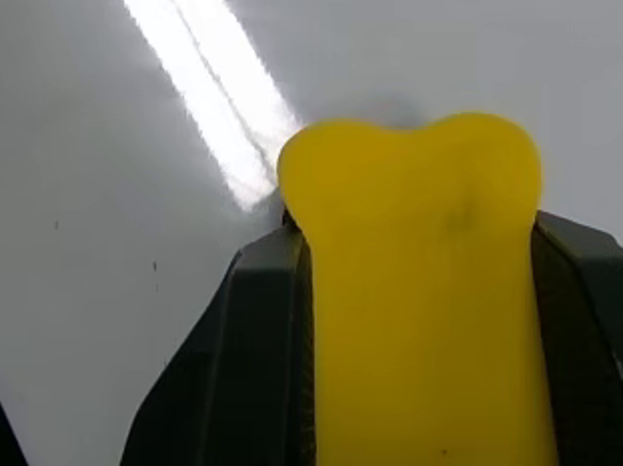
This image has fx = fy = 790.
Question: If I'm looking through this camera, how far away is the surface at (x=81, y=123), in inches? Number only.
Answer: 4.1

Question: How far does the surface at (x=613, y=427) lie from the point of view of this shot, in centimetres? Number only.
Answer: 6.9

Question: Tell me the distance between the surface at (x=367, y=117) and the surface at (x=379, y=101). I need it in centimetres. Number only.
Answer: 0.3

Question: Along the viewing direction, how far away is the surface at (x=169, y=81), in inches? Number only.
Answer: 4.2

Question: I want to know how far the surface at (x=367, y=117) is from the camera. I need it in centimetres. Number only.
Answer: 11.2

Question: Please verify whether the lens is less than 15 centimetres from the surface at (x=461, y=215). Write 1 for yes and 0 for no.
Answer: 1

